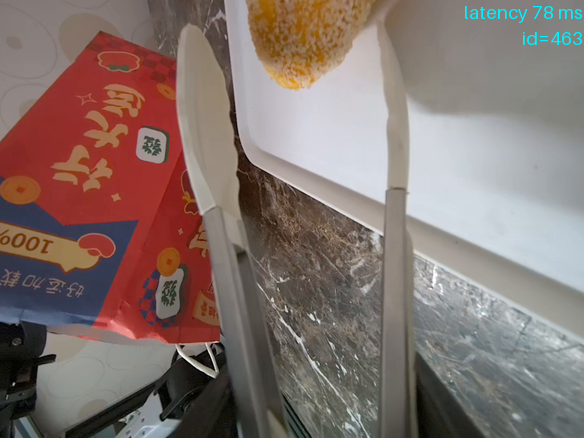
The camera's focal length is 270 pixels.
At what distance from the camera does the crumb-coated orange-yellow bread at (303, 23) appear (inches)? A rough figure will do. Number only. 4
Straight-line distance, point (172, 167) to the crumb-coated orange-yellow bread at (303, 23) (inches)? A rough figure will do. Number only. 8
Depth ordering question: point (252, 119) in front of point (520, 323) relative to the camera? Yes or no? no
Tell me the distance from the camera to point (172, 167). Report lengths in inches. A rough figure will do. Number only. 11
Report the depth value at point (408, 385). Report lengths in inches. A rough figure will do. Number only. 3
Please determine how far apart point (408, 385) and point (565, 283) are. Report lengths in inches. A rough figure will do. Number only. 3
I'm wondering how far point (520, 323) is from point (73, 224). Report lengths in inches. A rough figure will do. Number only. 12
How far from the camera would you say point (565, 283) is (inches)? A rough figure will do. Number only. 4
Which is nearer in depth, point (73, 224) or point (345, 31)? point (345, 31)
